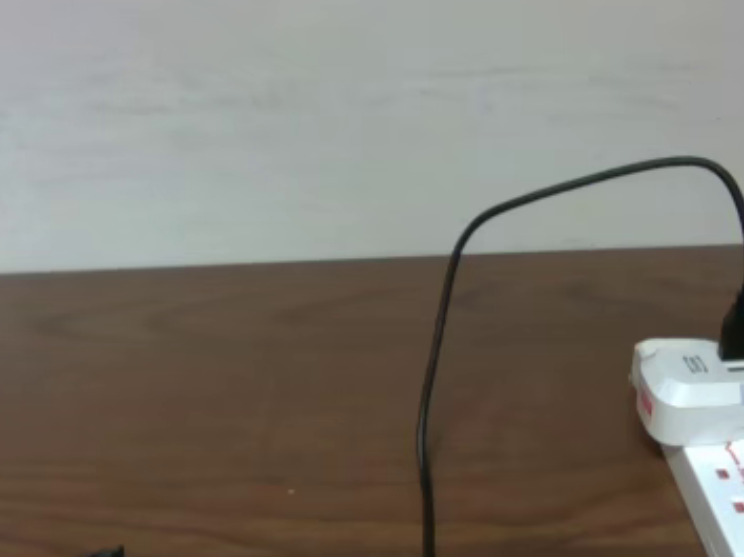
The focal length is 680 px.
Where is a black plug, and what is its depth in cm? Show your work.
Position in the image: (740, 318)
Edges: (738, 295), (738, 360)
Span in pixels = 360 - 295 = 65 px
Actual span ≈ 3.3 cm
Depth = focal length * actual span / span in pixels = 680 * 3.3 / 65 = 34.5 cm
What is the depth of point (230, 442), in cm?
39.9
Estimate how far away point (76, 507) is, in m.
0.357
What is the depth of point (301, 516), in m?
0.344
